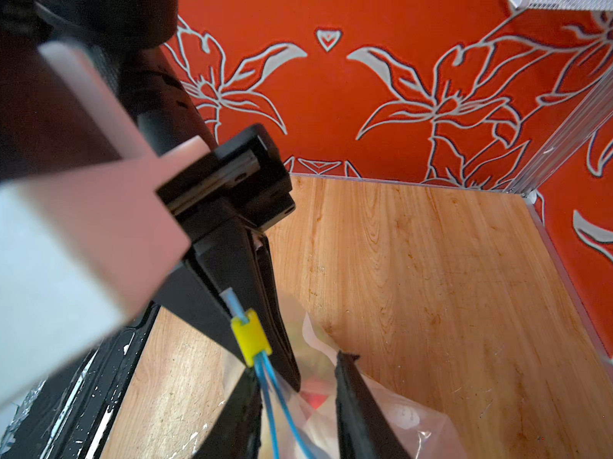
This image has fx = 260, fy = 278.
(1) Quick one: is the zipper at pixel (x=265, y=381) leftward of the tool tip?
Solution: Yes.
